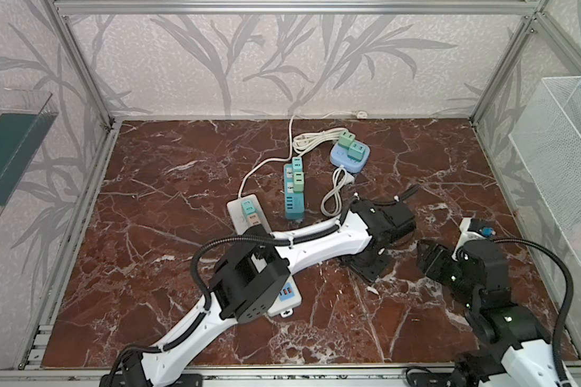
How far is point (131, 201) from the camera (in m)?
1.059
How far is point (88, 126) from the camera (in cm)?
120.3
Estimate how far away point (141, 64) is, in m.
1.135
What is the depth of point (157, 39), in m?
1.069
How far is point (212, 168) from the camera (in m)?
1.127
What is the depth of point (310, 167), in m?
1.128
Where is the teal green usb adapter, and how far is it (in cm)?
(356, 150), 107.5 cm
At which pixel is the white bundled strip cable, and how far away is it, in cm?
(302, 141), 115.4 cm
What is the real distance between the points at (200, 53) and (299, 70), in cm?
29.2
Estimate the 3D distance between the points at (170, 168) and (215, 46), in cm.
37.4
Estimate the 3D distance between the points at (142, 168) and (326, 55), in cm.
62.8
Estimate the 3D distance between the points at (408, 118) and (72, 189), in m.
1.046
